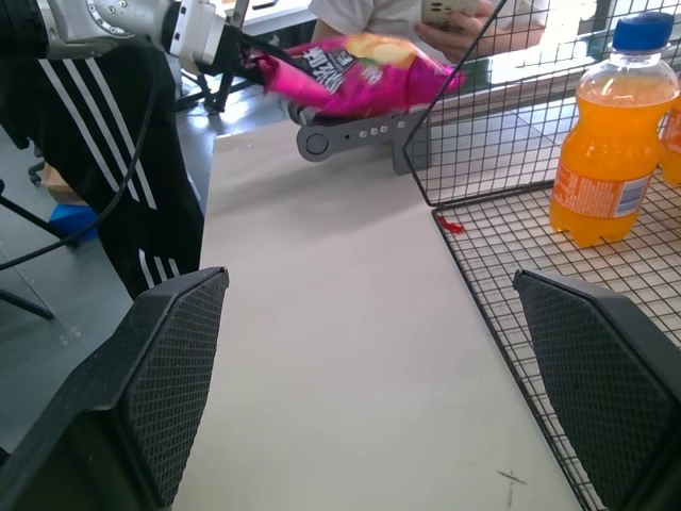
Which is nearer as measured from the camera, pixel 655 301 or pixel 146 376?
pixel 146 376

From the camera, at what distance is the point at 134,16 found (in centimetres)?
34.7

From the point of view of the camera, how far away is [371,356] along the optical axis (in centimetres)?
29.0

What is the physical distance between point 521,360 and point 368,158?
1.006ft

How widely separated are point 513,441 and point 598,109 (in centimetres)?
21.5

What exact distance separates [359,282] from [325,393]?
0.10 meters

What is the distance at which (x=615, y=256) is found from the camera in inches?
12.66

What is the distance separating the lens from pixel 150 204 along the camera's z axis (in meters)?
0.76

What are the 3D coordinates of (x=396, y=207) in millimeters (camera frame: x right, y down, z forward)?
(60, -47, 418)

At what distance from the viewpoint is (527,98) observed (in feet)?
1.46

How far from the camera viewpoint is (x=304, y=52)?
0.42m

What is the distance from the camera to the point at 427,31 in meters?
0.49

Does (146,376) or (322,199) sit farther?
(322,199)

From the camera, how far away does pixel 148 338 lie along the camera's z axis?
0.214 feet

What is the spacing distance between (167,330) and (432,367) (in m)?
0.23

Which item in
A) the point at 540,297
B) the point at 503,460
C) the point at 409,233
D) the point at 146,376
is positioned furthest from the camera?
the point at 409,233

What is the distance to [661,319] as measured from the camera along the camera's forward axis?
273mm

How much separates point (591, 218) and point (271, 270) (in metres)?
0.26

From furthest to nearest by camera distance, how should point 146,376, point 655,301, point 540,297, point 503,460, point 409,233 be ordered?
point 409,233
point 655,301
point 503,460
point 540,297
point 146,376

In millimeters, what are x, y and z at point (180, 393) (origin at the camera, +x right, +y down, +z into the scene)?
(-27, 24, 72)

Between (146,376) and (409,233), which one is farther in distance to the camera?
(409,233)

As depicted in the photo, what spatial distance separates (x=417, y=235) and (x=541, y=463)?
0.676ft

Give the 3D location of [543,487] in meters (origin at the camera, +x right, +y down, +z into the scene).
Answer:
(0.106, 0.119, 0.213)
